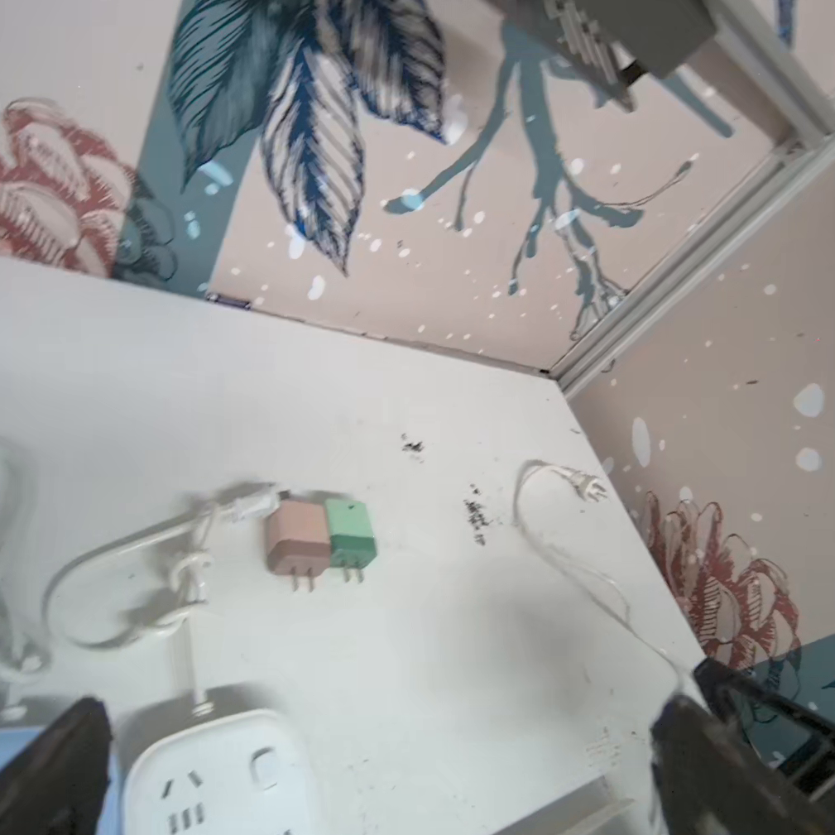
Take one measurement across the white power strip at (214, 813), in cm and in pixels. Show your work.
True size ≈ 9.8 cm
Edge pixels: (123, 816), (318, 810)
Size in pixels = √((318 - 123)² + (816 - 810)²) = 195 px
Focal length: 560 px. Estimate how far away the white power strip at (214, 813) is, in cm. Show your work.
Distance = focal length · true size / size in pixels = 560 · 9.8 / 195 = 28.1 cm
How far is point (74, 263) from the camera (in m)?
0.494
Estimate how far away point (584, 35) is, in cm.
33.0
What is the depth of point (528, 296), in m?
0.738
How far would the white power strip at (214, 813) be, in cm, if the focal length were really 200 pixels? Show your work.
Distance = focal length · true size / size in pixels = 200 · 9.8 / 195 = 10.1 cm
